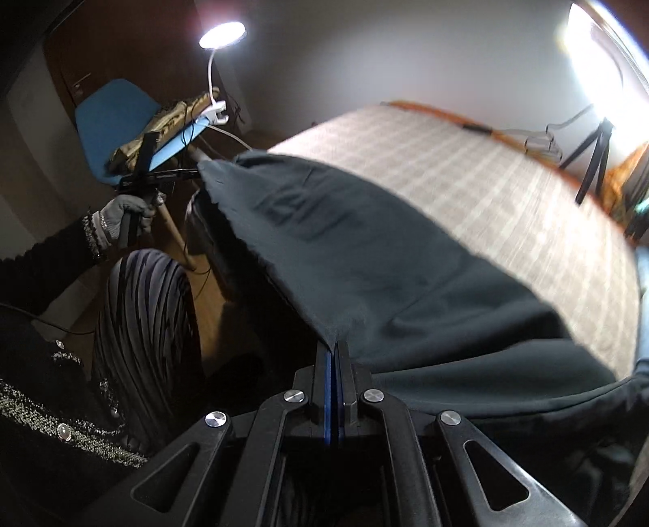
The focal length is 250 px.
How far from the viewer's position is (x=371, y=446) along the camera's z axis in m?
0.065

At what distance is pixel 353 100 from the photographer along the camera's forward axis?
84.2 cm

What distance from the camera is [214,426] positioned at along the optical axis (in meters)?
0.061

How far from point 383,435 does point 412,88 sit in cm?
86.0

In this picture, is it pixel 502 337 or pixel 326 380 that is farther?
pixel 502 337

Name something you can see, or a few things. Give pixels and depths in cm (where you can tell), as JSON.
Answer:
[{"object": "checked mattress", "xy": [466, 170], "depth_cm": 34.1}, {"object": "dark pants", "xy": [365, 259]}]

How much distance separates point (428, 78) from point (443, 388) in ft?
2.579

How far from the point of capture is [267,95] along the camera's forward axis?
1120 millimetres

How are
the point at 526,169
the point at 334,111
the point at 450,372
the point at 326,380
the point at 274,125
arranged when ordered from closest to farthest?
the point at 326,380
the point at 450,372
the point at 526,169
the point at 334,111
the point at 274,125

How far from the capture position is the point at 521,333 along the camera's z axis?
6.20 inches

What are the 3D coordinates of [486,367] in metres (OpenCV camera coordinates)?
(0.108, 0.059, 0.135)

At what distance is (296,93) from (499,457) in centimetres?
139.1

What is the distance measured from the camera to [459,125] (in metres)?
0.446

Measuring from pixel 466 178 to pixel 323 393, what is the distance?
0.391 meters

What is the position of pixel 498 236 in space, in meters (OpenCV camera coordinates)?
(0.221, -0.055, 0.263)

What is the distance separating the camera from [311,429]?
0.221 feet

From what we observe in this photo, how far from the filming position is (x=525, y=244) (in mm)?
251
